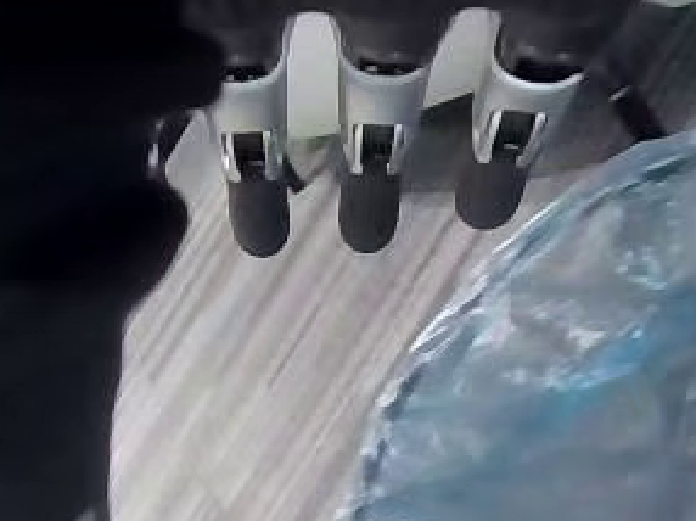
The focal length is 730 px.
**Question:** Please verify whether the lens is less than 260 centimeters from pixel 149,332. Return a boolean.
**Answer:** true

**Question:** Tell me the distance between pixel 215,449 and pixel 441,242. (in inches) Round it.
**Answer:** They're about 16 inches apart.

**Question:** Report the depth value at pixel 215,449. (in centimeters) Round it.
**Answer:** Approximately 93 centimeters.

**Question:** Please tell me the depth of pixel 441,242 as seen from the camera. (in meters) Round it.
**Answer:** Depth: 0.77 meters.

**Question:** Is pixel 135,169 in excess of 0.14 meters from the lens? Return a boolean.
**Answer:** false

